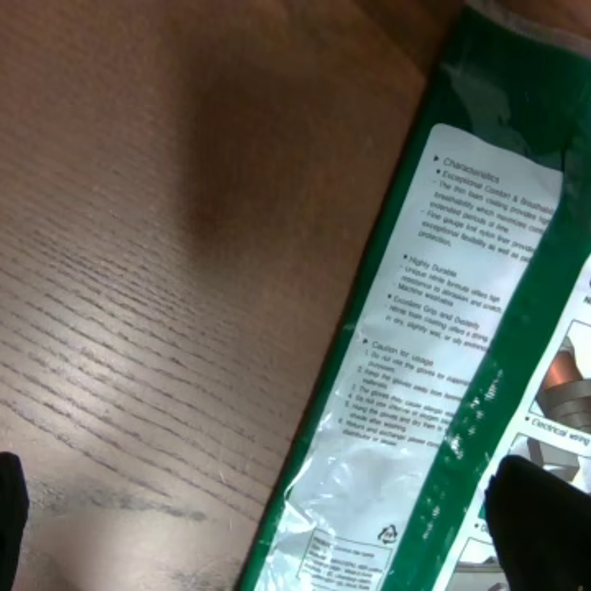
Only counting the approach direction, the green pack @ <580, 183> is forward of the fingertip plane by 11.6cm.
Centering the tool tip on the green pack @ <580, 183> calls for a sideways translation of 11.7cm right.
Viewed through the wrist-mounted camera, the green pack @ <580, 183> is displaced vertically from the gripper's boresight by 2.5cm up.
